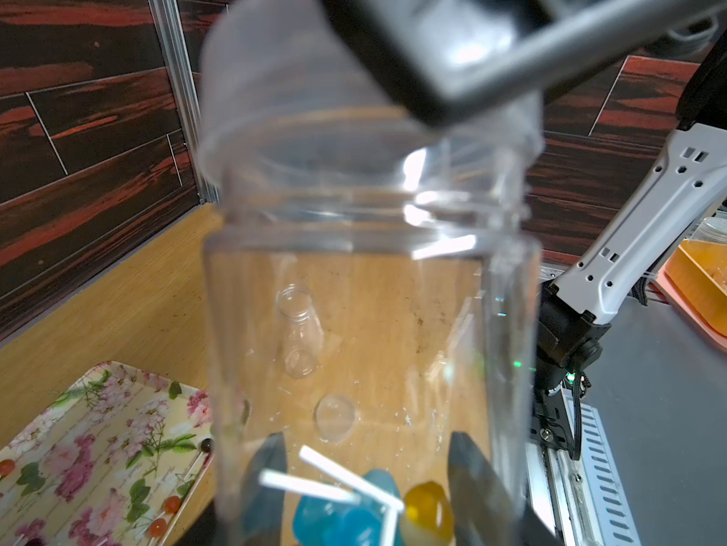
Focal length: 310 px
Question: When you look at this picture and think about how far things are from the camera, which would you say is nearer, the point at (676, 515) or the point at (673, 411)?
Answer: The point at (676, 515).

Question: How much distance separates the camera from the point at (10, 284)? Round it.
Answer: 43 centimeters.

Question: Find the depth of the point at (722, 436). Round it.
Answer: 42 centimeters.

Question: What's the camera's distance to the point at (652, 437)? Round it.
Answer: 42 centimeters.

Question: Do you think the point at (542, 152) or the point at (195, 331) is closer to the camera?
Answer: The point at (195, 331).

